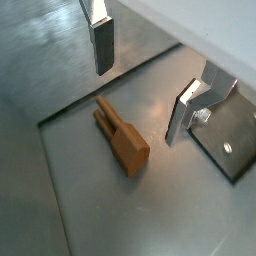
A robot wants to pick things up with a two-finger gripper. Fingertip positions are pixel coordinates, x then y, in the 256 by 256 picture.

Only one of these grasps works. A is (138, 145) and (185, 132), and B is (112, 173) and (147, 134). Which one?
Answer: B

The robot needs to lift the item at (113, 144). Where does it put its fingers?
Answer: [[112, 167], [145, 136]]

